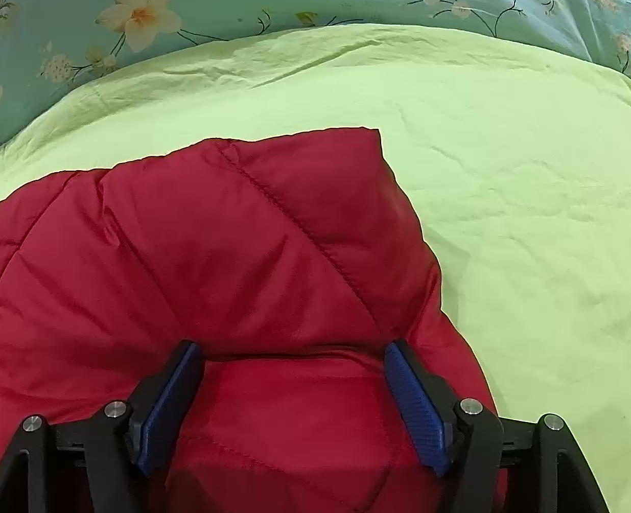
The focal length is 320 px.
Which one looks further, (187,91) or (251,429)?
(187,91)

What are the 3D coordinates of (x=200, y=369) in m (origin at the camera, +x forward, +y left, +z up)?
(0.104, 0.042, -0.041)

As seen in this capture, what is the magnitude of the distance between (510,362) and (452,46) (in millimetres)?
350

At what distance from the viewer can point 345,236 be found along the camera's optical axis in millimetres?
109

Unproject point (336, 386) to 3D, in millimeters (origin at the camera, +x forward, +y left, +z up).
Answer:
(105, -8, -46)

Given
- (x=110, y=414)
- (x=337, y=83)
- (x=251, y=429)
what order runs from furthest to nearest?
1. (x=337, y=83)
2. (x=251, y=429)
3. (x=110, y=414)

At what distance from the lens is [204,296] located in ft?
0.354

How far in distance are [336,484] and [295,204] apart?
0.308 feet

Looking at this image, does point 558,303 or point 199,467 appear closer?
point 199,467

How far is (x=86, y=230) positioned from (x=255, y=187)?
0.076 m

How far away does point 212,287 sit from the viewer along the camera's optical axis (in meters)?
0.107

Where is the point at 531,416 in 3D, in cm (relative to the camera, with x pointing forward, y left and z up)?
(10.9, -10.4, -7.4)

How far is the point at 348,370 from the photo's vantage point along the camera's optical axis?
0.110 metres

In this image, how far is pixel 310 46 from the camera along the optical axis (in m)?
0.301

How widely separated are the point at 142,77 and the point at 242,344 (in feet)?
1.227

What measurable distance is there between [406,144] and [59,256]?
0.756 ft

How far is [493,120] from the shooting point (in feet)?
0.749

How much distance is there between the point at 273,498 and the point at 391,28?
1.387 ft

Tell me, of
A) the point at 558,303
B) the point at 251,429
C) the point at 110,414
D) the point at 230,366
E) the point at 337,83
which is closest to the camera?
the point at 110,414

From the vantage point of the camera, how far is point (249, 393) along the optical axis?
0.337 feet

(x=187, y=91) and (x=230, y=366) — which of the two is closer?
(x=230, y=366)

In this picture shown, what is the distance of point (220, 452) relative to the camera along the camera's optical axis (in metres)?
0.084

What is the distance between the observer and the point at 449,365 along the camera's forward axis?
0.106 metres
